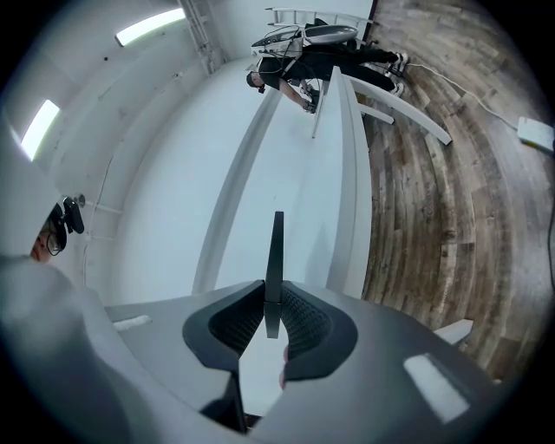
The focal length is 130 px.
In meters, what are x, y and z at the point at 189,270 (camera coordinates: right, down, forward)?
(-0.791, 0.467, 1.029)

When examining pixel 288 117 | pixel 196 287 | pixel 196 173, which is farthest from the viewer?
pixel 288 117

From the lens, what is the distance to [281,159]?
4.200ft

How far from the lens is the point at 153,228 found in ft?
3.677

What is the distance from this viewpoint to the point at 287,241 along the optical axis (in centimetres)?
111.2

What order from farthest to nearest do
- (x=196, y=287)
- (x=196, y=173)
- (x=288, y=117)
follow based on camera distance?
(x=288, y=117) > (x=196, y=173) > (x=196, y=287)

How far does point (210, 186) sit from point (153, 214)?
782 millimetres

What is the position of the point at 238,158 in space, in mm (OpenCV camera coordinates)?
(-387, -633, 1242)

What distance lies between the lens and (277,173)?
1257mm

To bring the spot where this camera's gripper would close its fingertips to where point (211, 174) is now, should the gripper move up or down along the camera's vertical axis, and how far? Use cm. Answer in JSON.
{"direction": "up", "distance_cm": 49.7}

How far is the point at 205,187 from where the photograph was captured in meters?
1.148

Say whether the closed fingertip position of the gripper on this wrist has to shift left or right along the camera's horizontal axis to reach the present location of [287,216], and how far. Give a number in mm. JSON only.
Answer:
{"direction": "right", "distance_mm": 111}

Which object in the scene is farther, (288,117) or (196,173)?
(288,117)

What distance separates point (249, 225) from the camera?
118.5 centimetres

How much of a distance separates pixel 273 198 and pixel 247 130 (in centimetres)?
82.4

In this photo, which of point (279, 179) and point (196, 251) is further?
point (279, 179)

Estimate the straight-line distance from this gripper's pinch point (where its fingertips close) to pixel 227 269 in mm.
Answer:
1185

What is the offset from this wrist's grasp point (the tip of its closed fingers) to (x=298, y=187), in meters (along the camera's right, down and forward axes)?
(0.225, -0.361, 1.111)

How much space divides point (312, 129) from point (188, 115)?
1753mm

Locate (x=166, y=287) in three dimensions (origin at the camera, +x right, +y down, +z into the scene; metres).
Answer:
(-1.108, 0.687, 1.016)

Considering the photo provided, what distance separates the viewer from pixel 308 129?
4.379 feet

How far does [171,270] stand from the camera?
1.041m

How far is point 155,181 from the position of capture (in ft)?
4.004

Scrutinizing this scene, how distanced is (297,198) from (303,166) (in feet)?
1.162

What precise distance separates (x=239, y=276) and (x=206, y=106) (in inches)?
88.88

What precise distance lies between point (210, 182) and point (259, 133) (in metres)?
0.807

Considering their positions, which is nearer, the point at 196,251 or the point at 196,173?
the point at 196,251
